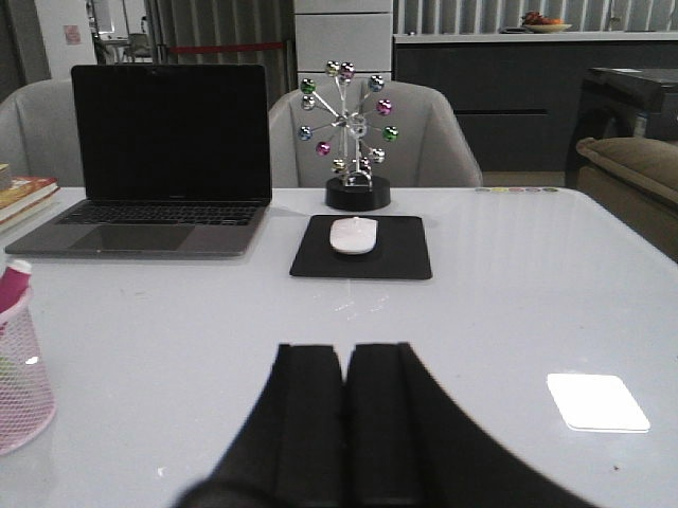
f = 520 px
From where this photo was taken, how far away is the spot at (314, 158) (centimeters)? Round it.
Approx. 108 cm
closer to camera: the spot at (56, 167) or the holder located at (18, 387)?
The holder located at (18, 387)
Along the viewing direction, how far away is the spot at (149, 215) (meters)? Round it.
Approx. 0.76 m
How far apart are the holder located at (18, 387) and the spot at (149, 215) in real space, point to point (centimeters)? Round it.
Approx. 43 cm
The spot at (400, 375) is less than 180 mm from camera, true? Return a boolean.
True
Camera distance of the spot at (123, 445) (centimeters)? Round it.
Approx. 36 cm
